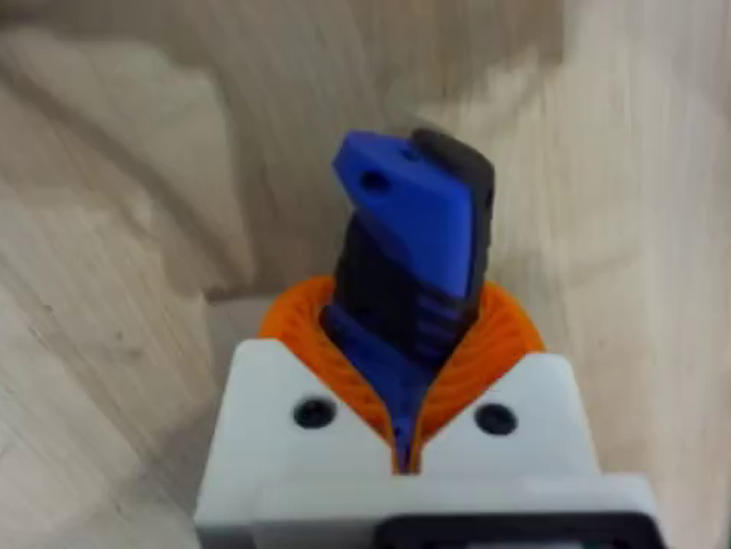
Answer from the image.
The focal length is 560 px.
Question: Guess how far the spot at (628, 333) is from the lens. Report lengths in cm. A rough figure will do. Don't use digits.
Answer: Twenty-seven centimetres.

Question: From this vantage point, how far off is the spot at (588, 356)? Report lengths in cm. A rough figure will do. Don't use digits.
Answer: Twenty-seven centimetres.

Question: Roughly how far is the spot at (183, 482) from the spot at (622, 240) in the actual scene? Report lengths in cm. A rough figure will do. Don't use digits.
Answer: Twenty-two centimetres.

